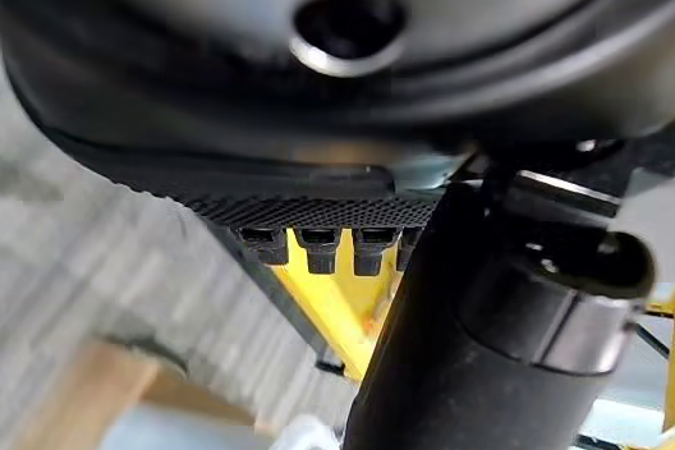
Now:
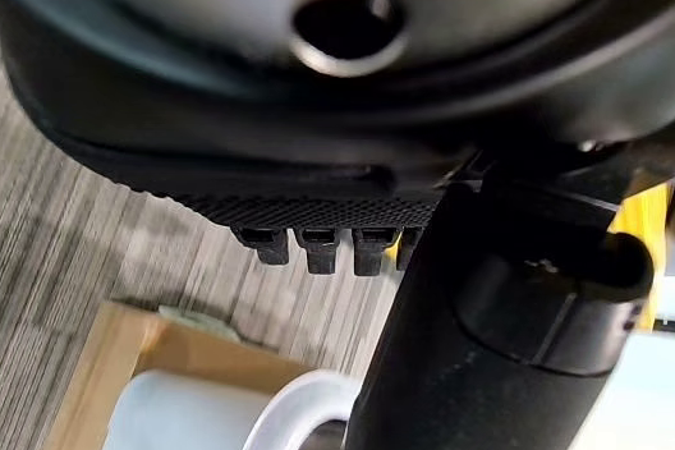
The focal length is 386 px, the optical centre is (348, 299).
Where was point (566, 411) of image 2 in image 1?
on the gripper
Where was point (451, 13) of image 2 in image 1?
on the gripper
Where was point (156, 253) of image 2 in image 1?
[143, 303]
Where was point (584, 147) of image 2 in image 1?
on the gripper
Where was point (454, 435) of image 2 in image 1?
on the gripper
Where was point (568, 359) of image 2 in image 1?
on the gripper
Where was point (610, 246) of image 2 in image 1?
on the gripper
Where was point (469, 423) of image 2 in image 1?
on the gripper
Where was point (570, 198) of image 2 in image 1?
on the gripper
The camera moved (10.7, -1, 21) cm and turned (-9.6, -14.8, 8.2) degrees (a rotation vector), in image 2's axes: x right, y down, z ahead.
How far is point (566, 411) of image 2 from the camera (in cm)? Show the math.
Match in image 1: it moves with the camera, so can't triangulate
Depth ≈ 6.6 cm
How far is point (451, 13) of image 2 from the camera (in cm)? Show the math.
Match in image 1: it moves with the camera, so can't triangulate
Depth ≈ 4.1 cm
